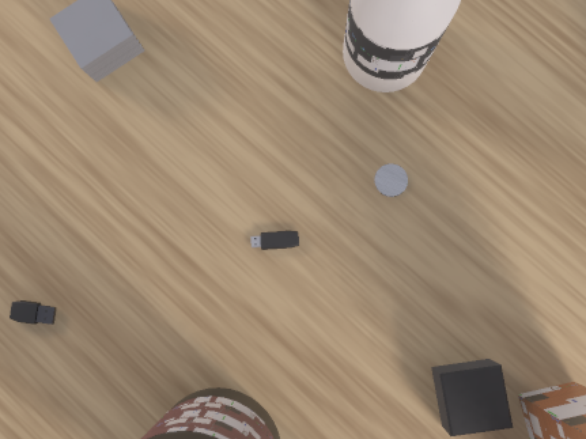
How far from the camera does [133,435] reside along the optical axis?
57.9 cm

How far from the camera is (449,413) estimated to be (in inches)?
21.14

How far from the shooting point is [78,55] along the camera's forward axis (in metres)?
0.552

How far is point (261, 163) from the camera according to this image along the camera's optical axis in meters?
0.588

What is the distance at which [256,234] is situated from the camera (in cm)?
58.5

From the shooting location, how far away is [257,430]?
50.2 centimetres

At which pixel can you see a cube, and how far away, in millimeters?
(97, 34), 553 millimeters

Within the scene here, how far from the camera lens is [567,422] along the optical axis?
1.545 ft

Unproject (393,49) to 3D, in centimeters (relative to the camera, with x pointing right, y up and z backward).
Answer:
(5.8, 9.7, -47.5)

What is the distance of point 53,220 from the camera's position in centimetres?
58.9

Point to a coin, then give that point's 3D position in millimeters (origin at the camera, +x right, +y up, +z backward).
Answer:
(390, 180), at (68, 28, -583)

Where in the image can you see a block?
(472, 397)
